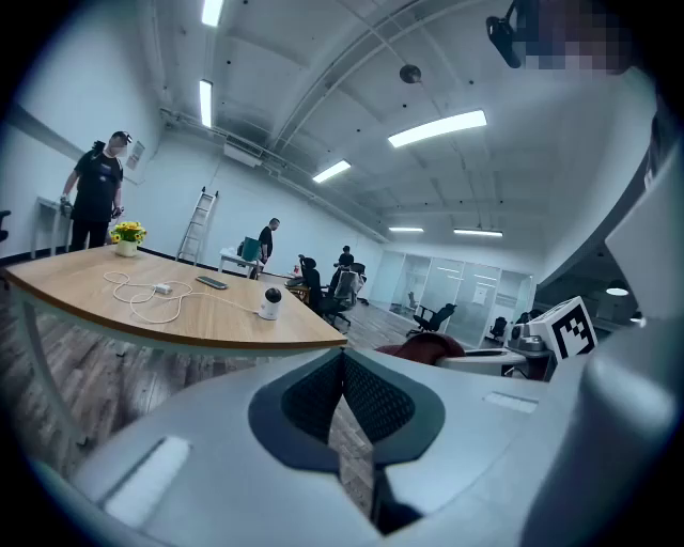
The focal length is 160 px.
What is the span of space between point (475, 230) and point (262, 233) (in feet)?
16.057

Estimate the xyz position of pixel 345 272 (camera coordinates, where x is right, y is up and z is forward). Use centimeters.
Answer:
(8.1, -5.3, 275.9)

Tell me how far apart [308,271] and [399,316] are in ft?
14.129

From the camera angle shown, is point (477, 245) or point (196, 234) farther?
point (477, 245)

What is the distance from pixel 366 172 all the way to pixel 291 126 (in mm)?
2189

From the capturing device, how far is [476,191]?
2.999 metres

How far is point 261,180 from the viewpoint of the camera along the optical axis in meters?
3.747

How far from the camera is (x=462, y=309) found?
404.9 cm

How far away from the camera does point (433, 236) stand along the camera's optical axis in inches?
206.85

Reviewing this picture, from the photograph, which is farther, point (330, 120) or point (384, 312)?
point (384, 312)

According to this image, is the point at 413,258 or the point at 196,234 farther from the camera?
the point at 413,258

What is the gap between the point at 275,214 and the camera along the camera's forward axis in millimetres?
4135

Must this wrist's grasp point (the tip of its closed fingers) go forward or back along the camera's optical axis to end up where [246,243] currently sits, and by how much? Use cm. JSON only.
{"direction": "forward", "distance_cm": 174.2}

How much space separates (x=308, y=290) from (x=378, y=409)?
1.997m

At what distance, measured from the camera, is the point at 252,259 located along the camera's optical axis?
1.918 m

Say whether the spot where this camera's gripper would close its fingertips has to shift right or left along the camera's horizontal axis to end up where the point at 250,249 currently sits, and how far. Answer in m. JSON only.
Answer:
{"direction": "left", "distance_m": 1.153}

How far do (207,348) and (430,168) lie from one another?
4372 millimetres

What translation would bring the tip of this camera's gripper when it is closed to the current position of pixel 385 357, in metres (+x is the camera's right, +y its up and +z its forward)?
(0.018, 0.002, -0.023)

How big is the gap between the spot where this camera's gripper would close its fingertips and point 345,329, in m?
2.898

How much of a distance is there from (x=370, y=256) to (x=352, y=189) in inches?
107.62

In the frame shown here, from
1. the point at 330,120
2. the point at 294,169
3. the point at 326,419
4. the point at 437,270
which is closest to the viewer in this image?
the point at 326,419

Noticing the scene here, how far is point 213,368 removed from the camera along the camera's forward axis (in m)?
0.977

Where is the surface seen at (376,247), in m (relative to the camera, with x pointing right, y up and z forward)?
(1.507, 0.955, 6.681)

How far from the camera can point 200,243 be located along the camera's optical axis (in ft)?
9.969

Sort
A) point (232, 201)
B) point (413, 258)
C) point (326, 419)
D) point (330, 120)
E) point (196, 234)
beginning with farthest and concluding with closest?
1. point (413, 258)
2. point (232, 201)
3. point (196, 234)
4. point (330, 120)
5. point (326, 419)

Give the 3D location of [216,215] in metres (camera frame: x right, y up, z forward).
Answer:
(-3.029, 1.331, 3.248)

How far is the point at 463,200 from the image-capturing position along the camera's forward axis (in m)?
3.596
